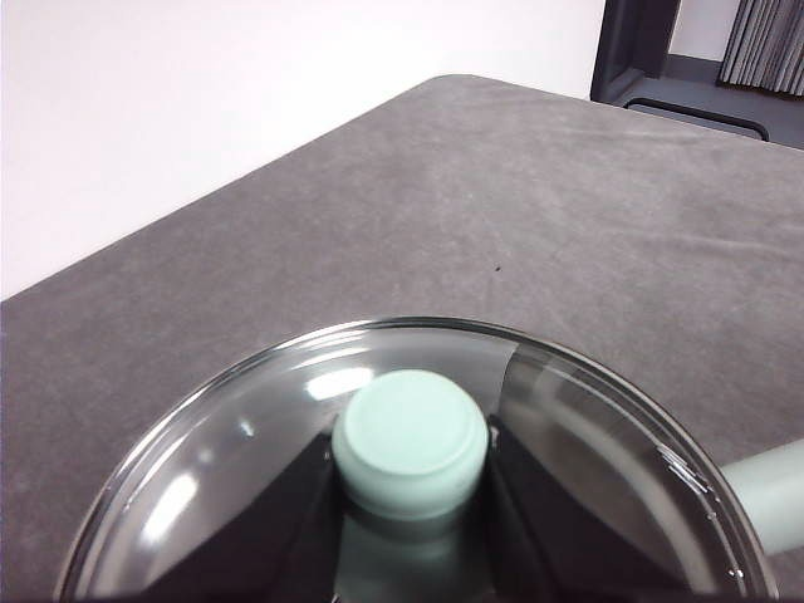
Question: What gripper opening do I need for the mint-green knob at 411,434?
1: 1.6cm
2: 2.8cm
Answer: 2

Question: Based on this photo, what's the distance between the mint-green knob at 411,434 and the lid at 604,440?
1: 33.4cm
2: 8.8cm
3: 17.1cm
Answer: 2

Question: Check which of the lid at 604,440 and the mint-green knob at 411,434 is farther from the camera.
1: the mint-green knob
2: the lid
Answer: 2

